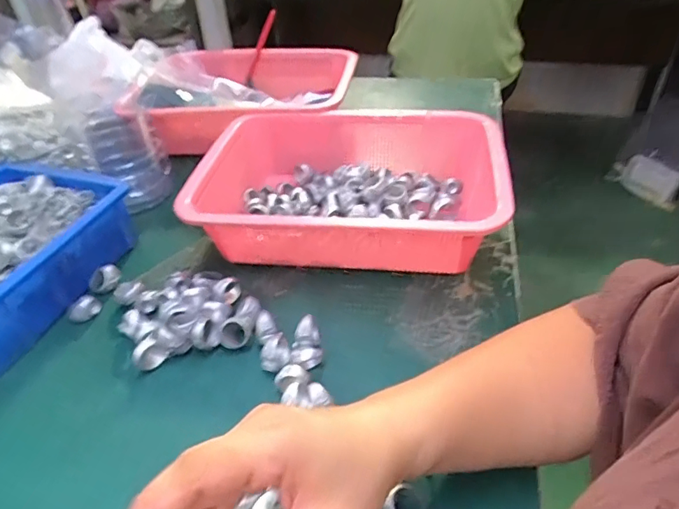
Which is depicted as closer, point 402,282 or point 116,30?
point 402,282

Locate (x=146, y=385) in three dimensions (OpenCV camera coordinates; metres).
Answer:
(-0.154, 0.105, 0.391)

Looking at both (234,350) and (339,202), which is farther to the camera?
(339,202)

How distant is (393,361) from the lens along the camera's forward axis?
0.400 m

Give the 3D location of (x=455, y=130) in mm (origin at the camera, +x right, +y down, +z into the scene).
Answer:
(126, -134, 532)

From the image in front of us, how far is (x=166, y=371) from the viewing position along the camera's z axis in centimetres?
40.3

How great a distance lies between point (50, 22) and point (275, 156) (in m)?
0.386

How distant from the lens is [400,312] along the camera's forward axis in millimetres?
440

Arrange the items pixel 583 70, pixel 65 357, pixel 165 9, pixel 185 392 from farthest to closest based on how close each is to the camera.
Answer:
pixel 583 70
pixel 165 9
pixel 65 357
pixel 185 392

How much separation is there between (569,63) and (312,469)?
6.903 feet

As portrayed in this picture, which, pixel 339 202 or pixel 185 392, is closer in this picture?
pixel 185 392

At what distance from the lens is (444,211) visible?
1.761ft

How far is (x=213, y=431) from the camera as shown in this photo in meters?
0.354

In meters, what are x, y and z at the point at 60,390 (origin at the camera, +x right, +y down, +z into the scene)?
(-0.226, 0.111, 0.399)

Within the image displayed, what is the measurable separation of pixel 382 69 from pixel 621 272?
173.9 centimetres

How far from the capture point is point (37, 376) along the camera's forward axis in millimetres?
411

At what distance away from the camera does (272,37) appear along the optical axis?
1.862m

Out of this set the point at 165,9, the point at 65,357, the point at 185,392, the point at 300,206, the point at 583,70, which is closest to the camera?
the point at 185,392

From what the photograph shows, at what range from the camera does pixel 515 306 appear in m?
0.436

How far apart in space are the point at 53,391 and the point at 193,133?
0.360 m

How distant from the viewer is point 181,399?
1.243ft

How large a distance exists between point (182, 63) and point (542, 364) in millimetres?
676

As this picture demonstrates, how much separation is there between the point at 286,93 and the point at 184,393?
0.584 metres
